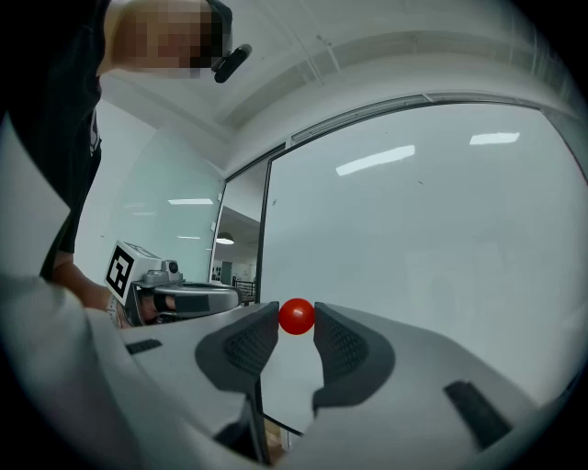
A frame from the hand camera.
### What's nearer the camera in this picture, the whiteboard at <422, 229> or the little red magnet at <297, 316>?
The little red magnet.

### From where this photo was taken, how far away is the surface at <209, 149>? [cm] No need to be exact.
156 cm.

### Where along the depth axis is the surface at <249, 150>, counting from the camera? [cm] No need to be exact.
137 cm.

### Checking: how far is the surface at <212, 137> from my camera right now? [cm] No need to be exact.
160 cm.

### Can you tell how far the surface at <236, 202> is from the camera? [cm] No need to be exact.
190 cm.

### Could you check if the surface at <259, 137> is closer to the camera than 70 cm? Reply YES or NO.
NO.

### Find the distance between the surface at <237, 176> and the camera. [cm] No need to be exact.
146 cm.

